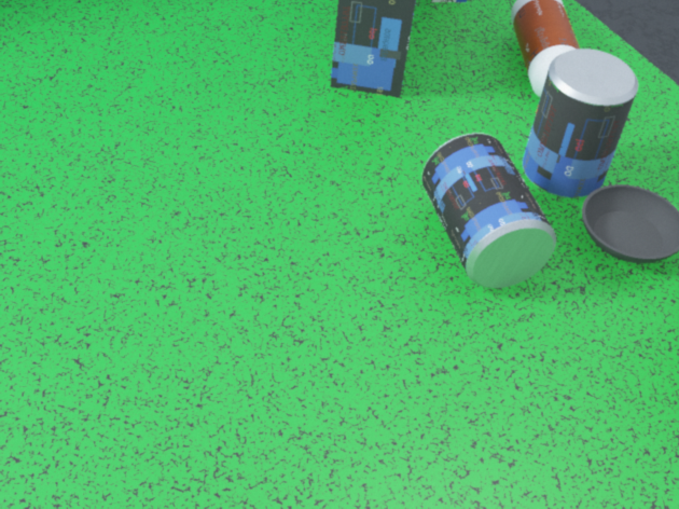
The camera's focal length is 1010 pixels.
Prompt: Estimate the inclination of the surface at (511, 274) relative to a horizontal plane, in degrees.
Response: 90 degrees

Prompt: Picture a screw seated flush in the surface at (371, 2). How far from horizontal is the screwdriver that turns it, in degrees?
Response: 0 degrees

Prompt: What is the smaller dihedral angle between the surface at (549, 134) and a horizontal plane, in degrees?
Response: 90 degrees

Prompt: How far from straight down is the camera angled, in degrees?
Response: 44 degrees

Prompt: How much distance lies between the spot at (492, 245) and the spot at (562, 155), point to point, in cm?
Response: 14.0 cm

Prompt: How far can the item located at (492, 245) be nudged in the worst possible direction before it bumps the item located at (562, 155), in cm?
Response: 3.5 cm

